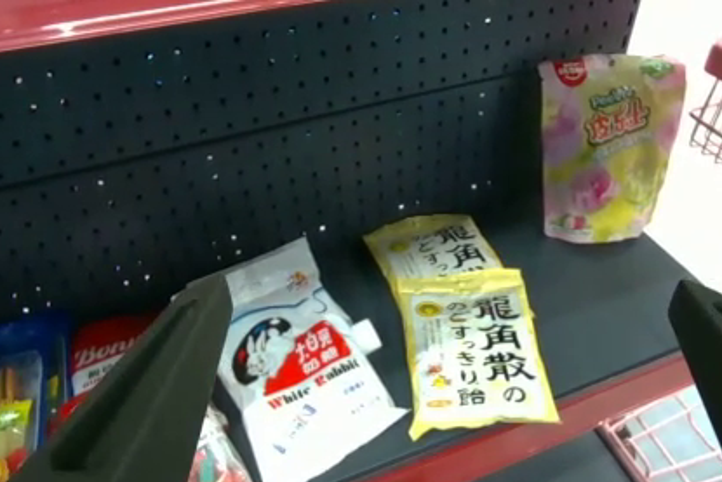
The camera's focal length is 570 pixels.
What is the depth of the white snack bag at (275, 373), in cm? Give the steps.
Real span ≈ 12.2 cm
Edges: (233, 398), (352, 329)
Apparent span = √((352 − 233)² + (398 − 329)²) = 138 px
Distance = focal length × real span / apparent span = 570 × 12.2 / 138 = 50.4 cm
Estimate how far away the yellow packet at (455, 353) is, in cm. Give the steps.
Real span ≈ 12.4 cm
Edges: (407, 359), (537, 343)
Apparent span = √((537 − 407)² + (359 − 343)²) = 131 px
Distance = focal length × real span / apparent span = 570 × 12.4 / 131 = 54.0 cm
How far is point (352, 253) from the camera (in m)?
0.66
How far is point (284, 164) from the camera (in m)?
0.58
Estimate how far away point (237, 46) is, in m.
0.49
